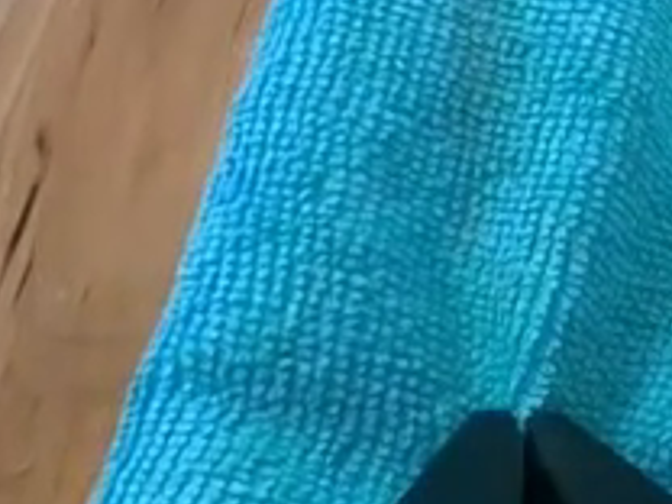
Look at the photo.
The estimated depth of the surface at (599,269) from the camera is 11 cm.
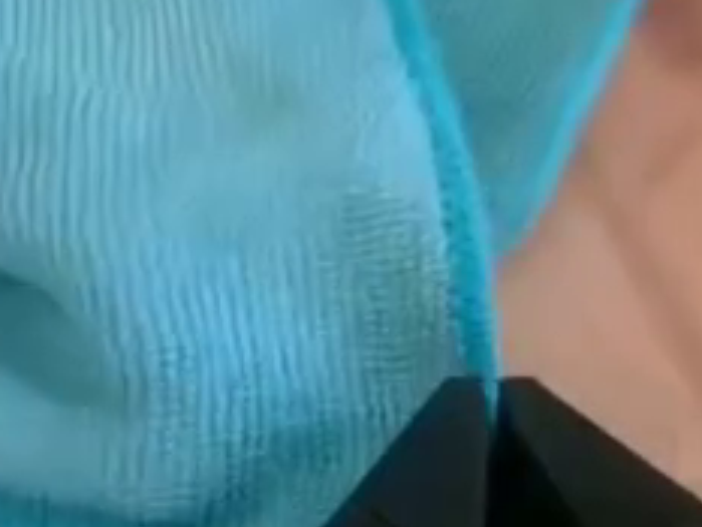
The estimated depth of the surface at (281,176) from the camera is 14 cm.
